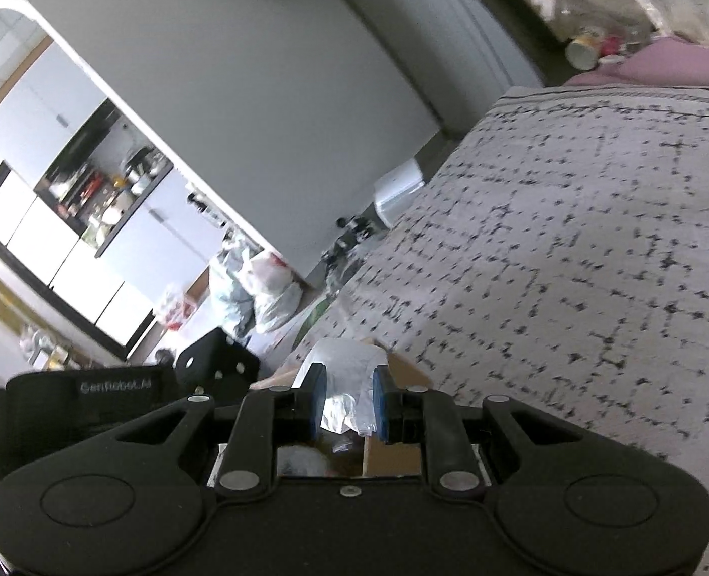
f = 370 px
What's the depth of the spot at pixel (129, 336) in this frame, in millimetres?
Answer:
2697
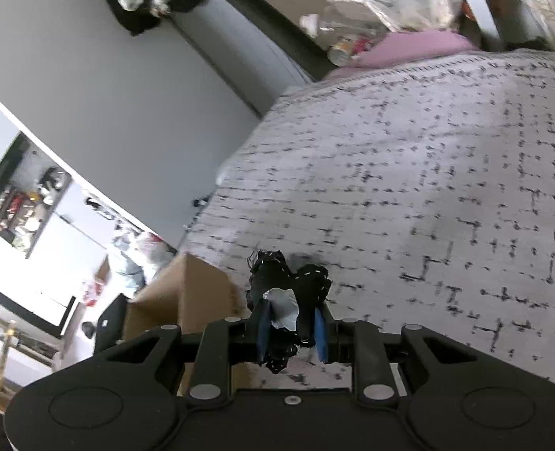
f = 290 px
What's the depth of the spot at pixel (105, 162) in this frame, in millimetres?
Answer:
1214
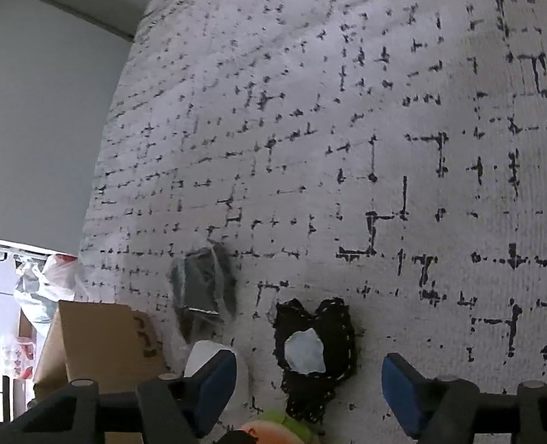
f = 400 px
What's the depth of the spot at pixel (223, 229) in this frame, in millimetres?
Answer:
317
